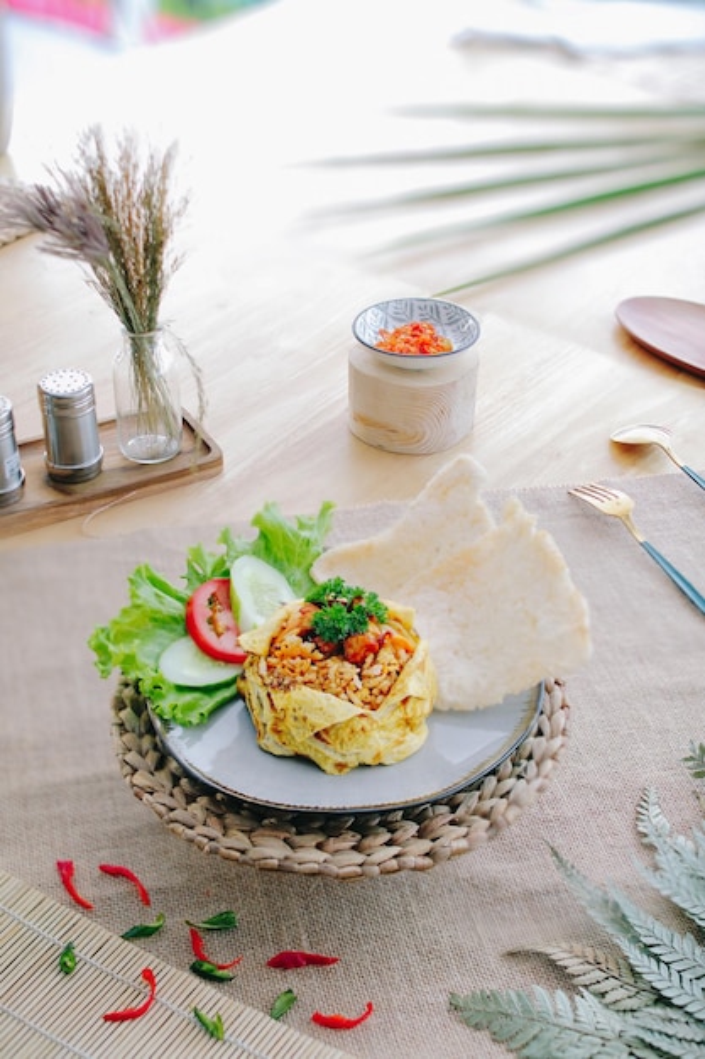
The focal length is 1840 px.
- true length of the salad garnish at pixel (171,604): 0.19 metres.
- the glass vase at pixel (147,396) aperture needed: 0.05 metres.
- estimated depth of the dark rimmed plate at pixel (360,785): 1.10 metres.
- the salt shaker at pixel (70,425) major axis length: 0.09 metres.
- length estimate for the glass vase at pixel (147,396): 0.11 metres.
